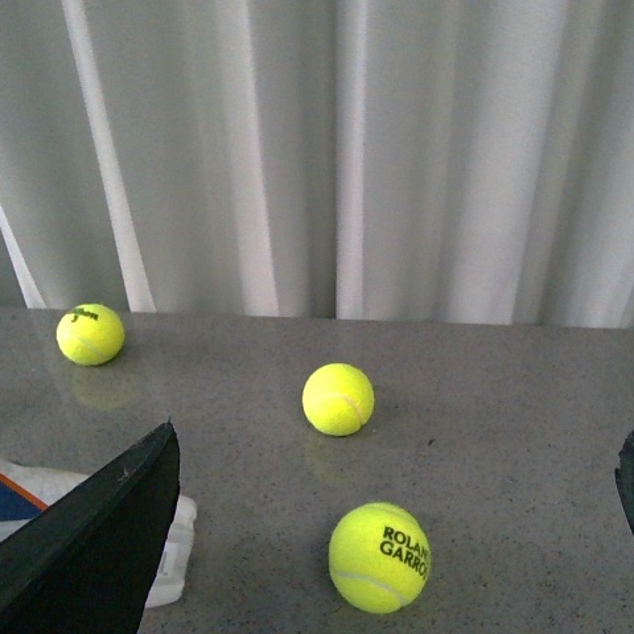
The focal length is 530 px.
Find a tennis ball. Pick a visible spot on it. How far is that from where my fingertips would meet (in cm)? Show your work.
Where the fingertips would meet: pixel (387, 441), depth: about 10.0 cm
Tennis ball: pixel (379, 554), depth: about 33.1 cm
Forward = object depth - fingertip depth = 33.1 - 10.0 = 23.1 cm
Right of the fingertips: about 1.3 cm
Down from the fingertips: about 12.3 cm
Distance = sqrt(forward^2 + right^2 + down^2) = sqrt(23.1^2 + 1.3^2 + 12.3^2) = 26.2 cm
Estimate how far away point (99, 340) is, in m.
0.579
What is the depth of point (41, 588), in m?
0.062
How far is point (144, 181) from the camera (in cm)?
61.5
